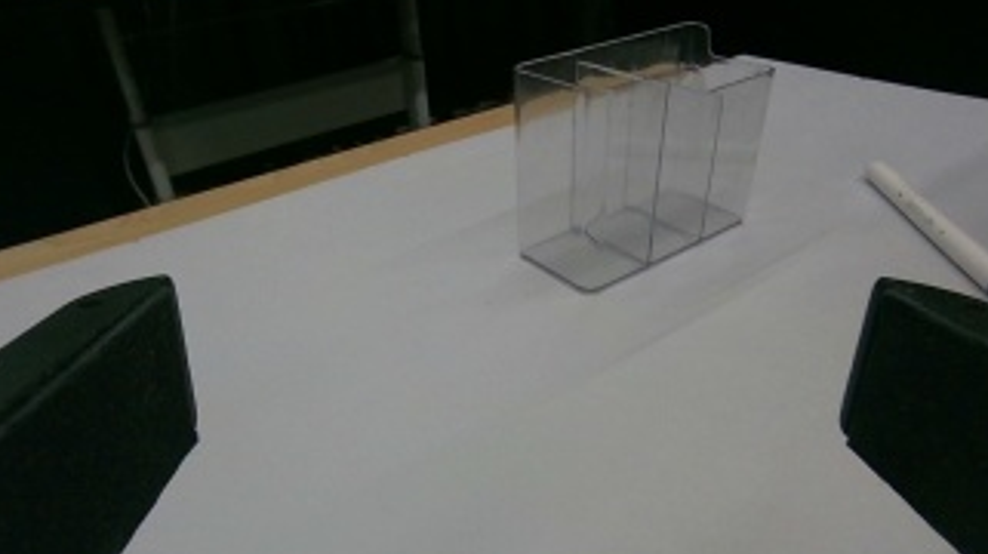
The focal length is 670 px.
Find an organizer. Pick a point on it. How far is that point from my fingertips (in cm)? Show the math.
Where the fingertips would meet: pixel (527, 341), depth ≈ 11.2 cm
Organizer: pixel (641, 109), depth ≈ 30.6 cm
Ahead = object depth - fingertip depth = 30.6 - 11.2 = 19.4 cm
Right of the fingertips ≈ 7.0 cm
Down from the fingertips ≈ -10.3 cm
Distance = sqrt(ahead^2 + right^2 + down^2) = sqrt(19.4^2 + 7.0^2 + (-10.3)^2) = 23.1 cm
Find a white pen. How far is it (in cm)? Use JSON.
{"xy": [955, 244], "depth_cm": 33.5}
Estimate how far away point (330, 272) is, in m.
0.388
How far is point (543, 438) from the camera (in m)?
0.264
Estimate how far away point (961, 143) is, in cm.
46.5
